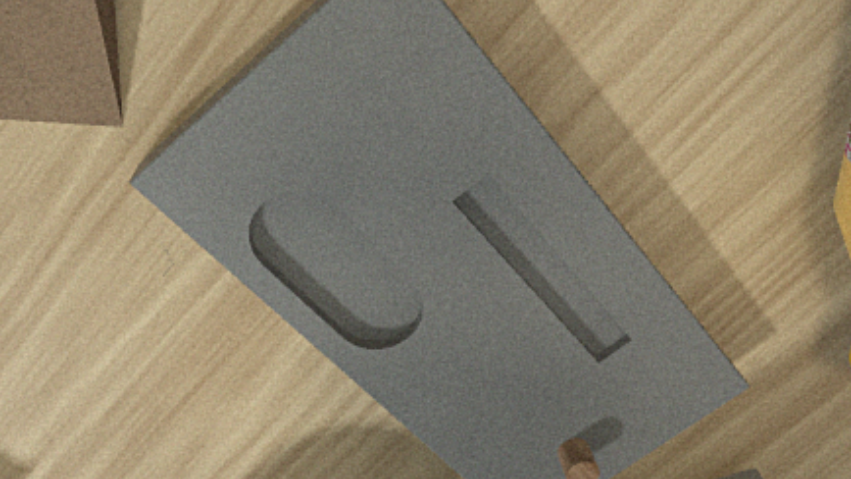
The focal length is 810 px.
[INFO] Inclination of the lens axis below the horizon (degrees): 63
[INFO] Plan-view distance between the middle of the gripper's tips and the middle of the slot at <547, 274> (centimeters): 5
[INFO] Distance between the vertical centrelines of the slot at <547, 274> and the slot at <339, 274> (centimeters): 6
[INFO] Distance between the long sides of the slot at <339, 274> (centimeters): 3
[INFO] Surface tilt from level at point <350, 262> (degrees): 0
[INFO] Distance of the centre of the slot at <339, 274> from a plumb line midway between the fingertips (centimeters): 3
